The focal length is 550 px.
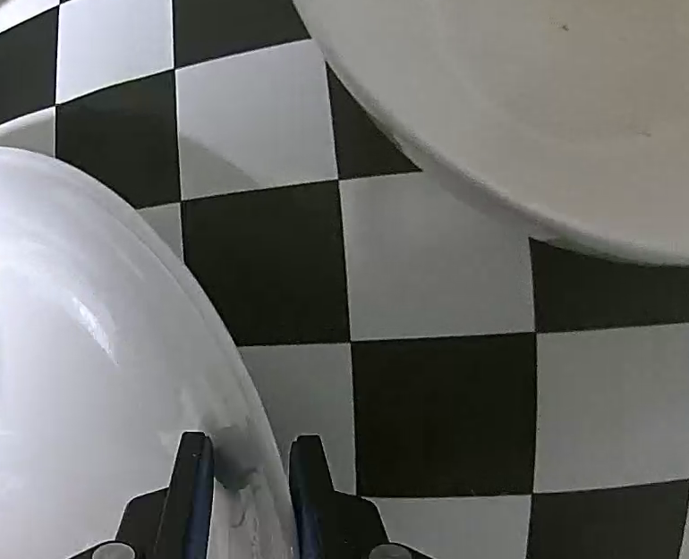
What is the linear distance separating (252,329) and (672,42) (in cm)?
13.0

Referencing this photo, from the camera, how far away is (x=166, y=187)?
138 mm

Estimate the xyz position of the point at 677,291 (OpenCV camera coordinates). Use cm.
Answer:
(7.9, 0.1, 11.2)

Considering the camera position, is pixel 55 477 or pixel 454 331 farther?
pixel 55 477

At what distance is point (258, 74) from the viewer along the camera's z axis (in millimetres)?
133

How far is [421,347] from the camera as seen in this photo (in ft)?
0.41

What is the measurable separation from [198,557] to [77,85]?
0.14m

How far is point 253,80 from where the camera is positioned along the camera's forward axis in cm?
13.3

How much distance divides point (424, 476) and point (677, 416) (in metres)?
0.06

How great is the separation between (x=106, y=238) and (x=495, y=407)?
9.8 centimetres

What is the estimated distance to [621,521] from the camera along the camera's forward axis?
0.372 feet

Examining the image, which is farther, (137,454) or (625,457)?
(137,454)

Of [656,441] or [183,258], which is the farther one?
[183,258]

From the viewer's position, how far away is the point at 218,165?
0.14 metres

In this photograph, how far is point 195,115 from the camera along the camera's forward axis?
0.14 metres

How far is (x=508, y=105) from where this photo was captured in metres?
0.12

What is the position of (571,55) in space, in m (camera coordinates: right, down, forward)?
(0.056, -0.053, 0.118)

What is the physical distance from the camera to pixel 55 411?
144mm

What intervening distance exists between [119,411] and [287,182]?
0.08 metres

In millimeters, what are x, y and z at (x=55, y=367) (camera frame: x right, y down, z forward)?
(-84, 25, 144)

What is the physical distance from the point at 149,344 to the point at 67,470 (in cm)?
5.5
